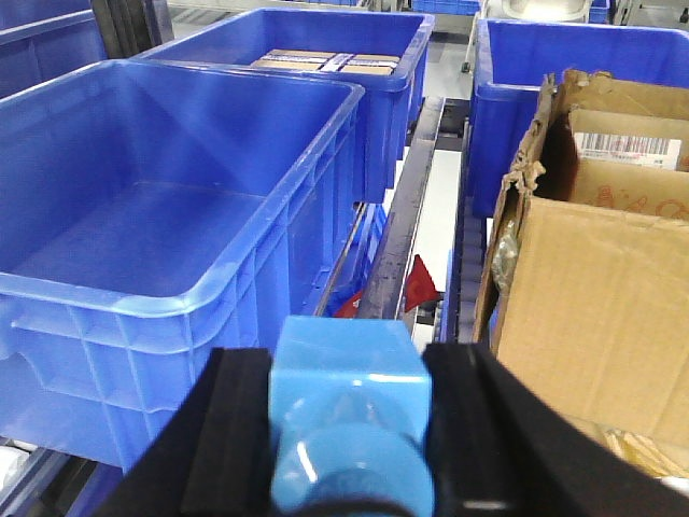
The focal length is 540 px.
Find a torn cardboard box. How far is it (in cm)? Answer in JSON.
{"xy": [581, 302], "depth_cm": 30.9}
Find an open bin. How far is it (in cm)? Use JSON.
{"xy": [162, 162], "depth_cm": 69.1}
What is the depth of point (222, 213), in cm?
63.8
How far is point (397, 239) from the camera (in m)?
0.577
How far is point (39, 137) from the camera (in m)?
0.520
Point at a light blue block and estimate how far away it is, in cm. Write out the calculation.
Pixel: (345, 392)
Opposite edges: (269, 416), (429, 416)
Size in the image = 429 − 269 = 160 px
Physical size ≈ 2.8 cm
Depth = focal length × physical size ÷ size in the image = 540 × 2.8 ÷ 160 = 9.4 cm
